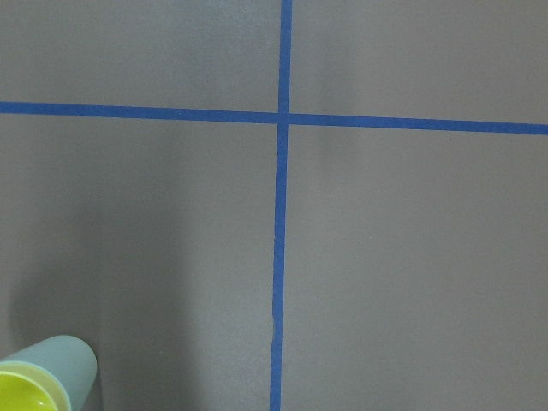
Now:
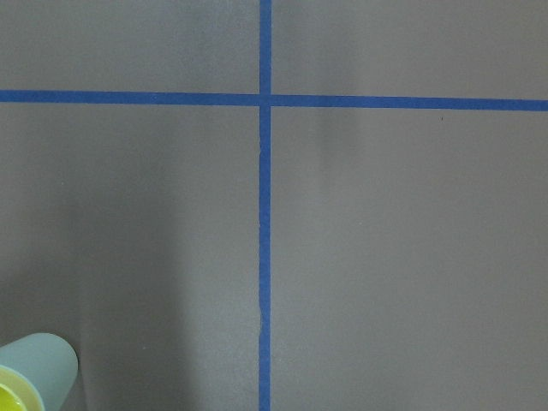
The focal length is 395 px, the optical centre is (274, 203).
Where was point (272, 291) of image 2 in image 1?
[285, 300]
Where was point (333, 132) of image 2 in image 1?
[346, 150]
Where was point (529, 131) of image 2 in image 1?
[531, 154]
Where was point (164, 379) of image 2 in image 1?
[179, 384]
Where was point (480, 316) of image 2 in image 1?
[484, 330]
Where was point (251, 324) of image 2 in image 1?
[264, 331]
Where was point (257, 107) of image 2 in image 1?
[275, 125]
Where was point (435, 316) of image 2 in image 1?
[440, 328]
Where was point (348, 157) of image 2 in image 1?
[359, 174]
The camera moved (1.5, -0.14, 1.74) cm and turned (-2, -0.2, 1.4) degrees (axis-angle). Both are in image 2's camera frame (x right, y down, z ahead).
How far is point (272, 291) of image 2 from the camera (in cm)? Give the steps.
Match in image 1: (285, 300)
Lens distortion: small
Corrected for the turn = (285, 300) rotated by (2, 0.2, -1.4) degrees = (288, 285)
Disparity in x = 288 − 272 = 16 px
Pixels from centre = 288 − 274 = 14 px
Depth = (focal length × move right − pixels from centre × move ahead) ÷ disparity = (395 × 1.5 − 14 × 1.74) ÷ 16 = (592.5 − 24.36) ÷ 16 = 568.14 ÷ 16 = 35.5 cm
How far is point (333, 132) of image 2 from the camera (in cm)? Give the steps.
Match in image 1: (346, 150)
Lens distortion: small
Corrected for the turn = (346, 150) rotated by (2, 0.2, -1.4) degrees = (346, 134)
Disparity in x = 346 − 333 = 13 px
Pixels from centre = 346 − 274 = 72 px
Depth = (focal length × move right − pixels from centre × move ahead) ÷ disparity = (395 × 1.5 − 72 × 1.74) ÷ 13 = (592.5 − 125.28) ÷ 13 = 467.22 ÷ 13 = 35.9 cm
